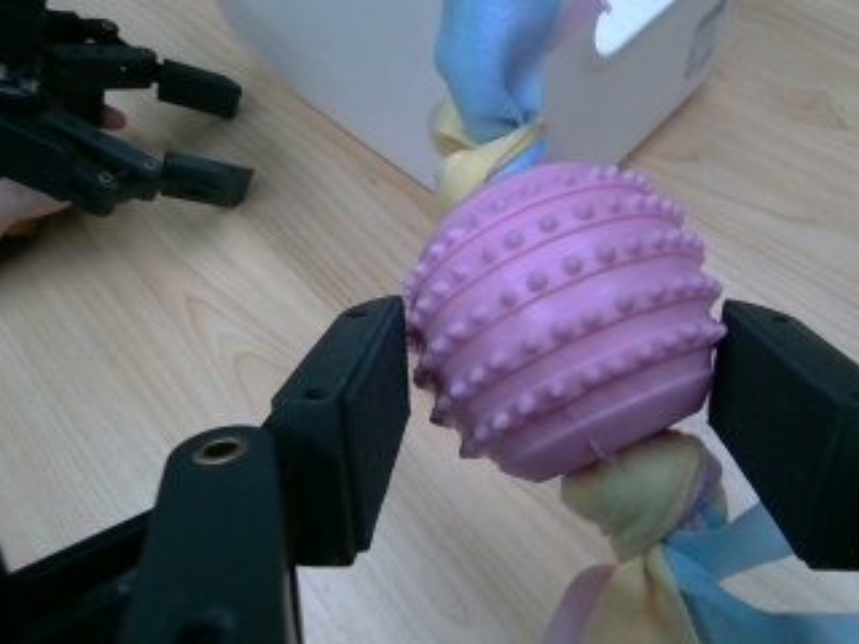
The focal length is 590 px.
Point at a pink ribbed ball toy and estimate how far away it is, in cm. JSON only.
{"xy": [559, 293], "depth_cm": 8.6}
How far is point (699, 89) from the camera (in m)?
0.316
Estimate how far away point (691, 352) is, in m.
0.091
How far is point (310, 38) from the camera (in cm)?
25.1
